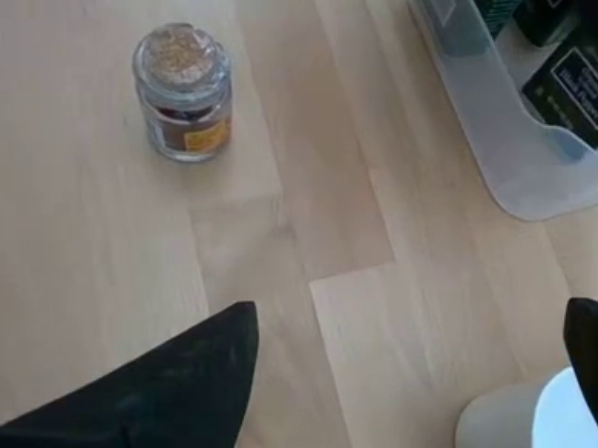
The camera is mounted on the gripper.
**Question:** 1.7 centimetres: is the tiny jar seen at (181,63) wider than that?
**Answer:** yes

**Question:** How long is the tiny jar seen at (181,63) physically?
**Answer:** 6.4 centimetres

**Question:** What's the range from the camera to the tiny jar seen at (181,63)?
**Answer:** 19.9 centimetres

